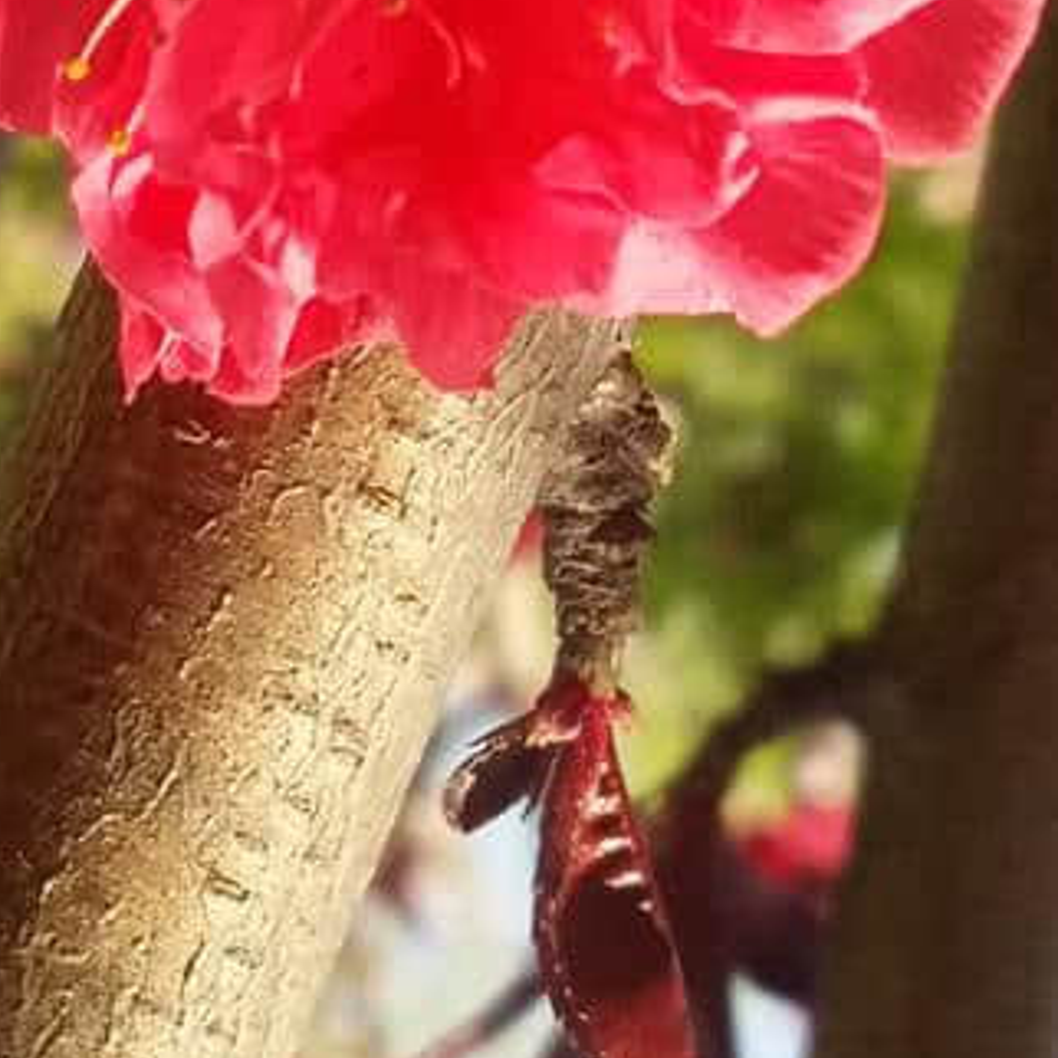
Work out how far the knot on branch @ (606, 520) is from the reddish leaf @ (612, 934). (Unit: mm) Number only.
14

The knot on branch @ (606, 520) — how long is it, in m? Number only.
0.01

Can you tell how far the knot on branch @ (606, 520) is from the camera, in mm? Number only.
157

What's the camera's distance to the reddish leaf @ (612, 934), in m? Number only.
0.16

